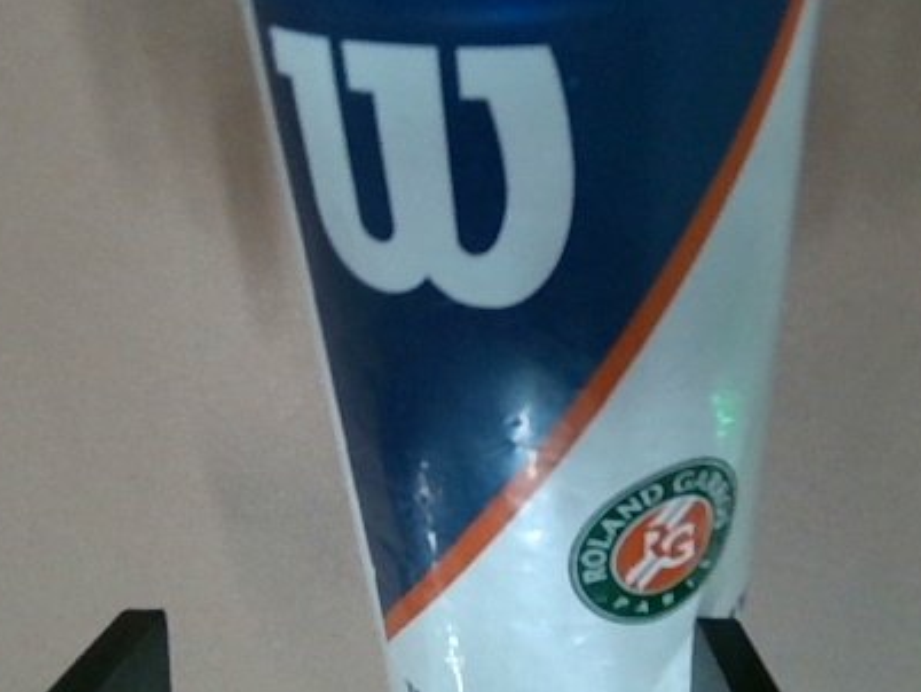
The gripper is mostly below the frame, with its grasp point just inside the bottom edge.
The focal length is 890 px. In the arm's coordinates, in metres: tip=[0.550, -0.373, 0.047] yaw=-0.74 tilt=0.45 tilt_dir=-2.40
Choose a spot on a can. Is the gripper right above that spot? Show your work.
Can: at (537, 303)
Where the gripper would land: (430, 670)
Gap right in the image ≈ 0.017 m
Gap up in the image ≈ 0.088 m
Image right, in the arm's axes = (cos(yaw), sin(yaw)) = (cos(-0.74), sin(-0.74)) = (0.738, -0.674)
Image up, in the arm's axes = (-sin(yaw), cos(yaw)) = (0.674, 0.738)
Move = gap right × image right + gap up × image up = 0.017 × (0.738, -0.674) + 0.088 × (0.674, 0.738) = (0.072, 0.053) m
New position = tip + move = (0.550, -0.373) + (0.072, 0.053) = (0.622, -0.320) m
Length of the move = √(0.072² + 0.053²) = 0.089 m
Lined up (within 0.02 m)? 0.089 ≥ 0.02, so no
